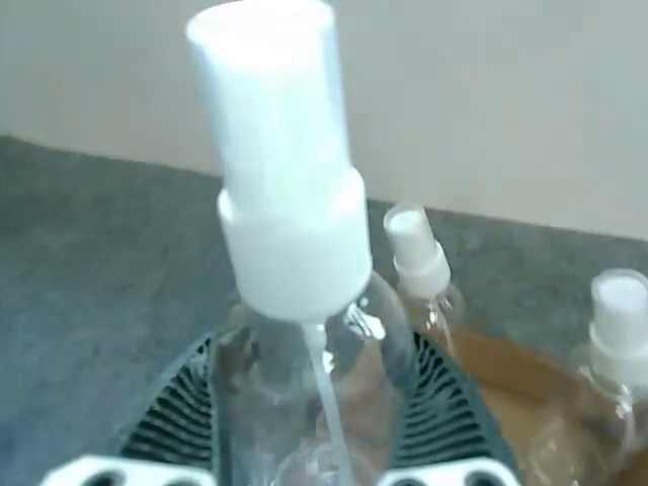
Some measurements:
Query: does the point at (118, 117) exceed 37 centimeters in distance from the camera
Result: Yes.
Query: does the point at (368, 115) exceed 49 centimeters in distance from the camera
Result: No.
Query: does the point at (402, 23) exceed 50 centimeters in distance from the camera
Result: No.
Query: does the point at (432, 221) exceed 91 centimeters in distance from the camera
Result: No.
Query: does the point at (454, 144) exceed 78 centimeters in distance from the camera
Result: No.
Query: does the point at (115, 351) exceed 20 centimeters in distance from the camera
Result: Yes.
